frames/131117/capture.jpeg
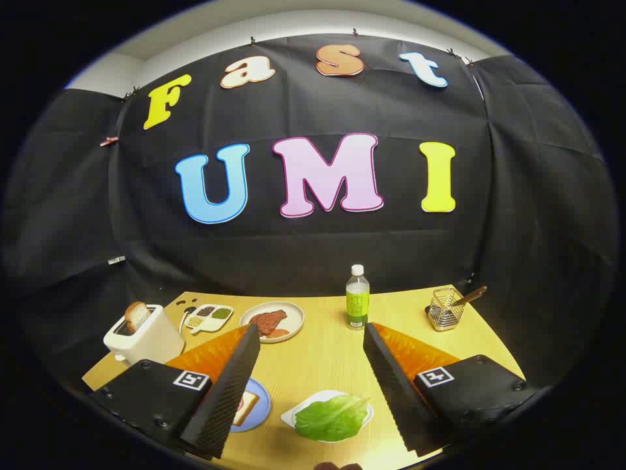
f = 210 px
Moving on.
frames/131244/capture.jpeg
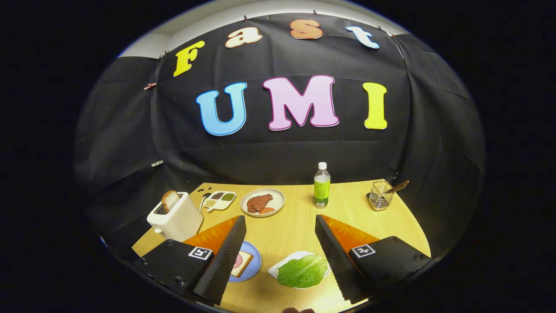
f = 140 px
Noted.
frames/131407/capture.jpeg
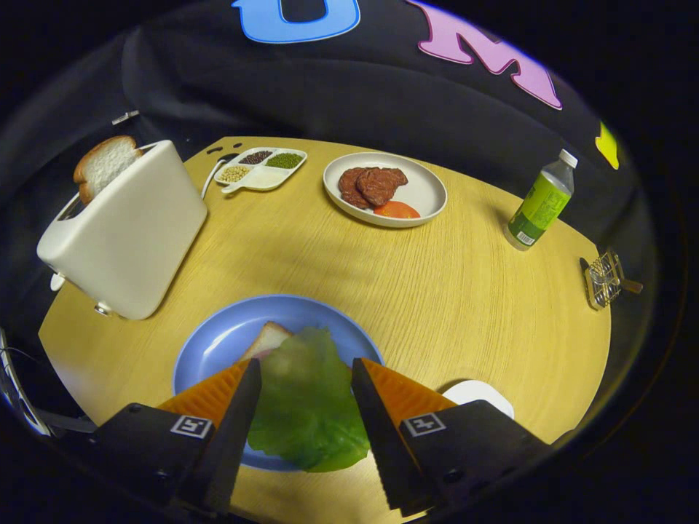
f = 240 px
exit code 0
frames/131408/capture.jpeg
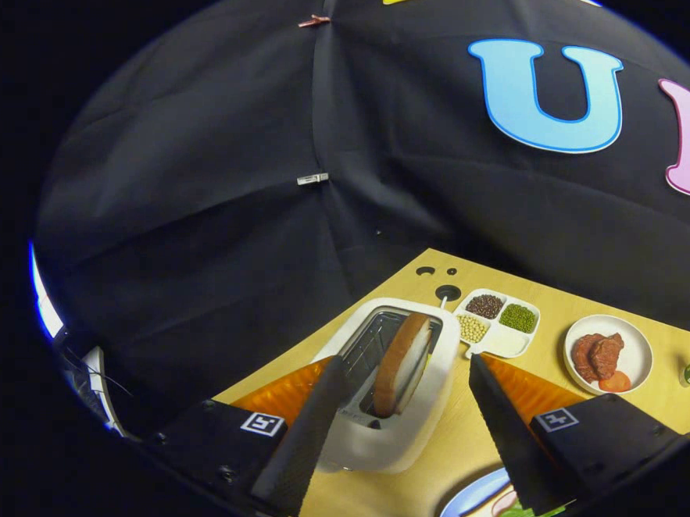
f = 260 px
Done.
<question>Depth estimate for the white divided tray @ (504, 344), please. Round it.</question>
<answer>Roughly 13 inches from the viewpoint.</answer>
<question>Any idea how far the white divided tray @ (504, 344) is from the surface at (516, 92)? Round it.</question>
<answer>Best guess: 22 inches.</answer>
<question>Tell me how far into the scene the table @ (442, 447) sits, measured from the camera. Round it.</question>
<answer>Maybe 9 inches.</answer>
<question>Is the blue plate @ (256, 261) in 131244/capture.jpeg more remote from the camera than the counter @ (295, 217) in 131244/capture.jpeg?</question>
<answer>No.</answer>
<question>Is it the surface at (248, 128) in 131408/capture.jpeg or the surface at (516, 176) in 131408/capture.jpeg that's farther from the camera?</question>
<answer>The surface at (248, 128) in 131408/capture.jpeg is deeper.</answer>
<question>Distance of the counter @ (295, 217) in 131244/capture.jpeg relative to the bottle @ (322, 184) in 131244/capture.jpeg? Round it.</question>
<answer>That's roughly 7 inches.</answer>
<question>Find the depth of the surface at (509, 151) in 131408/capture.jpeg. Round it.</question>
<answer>About 16 inches.</answer>
